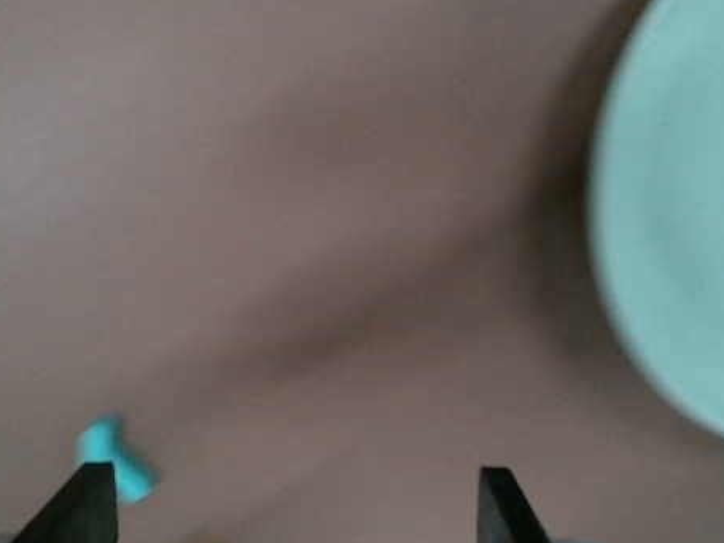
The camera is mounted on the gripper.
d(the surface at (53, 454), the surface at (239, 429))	68 mm
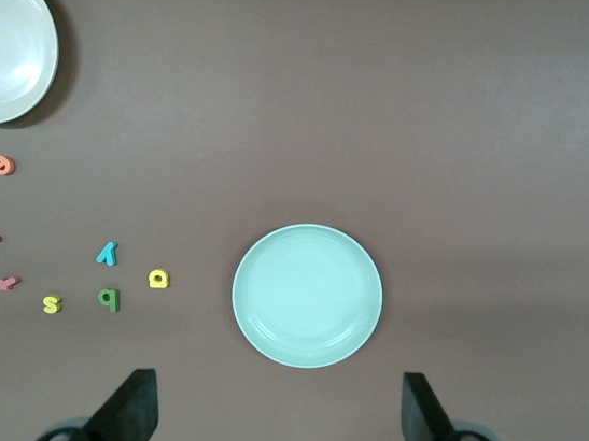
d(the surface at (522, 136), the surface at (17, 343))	758 mm
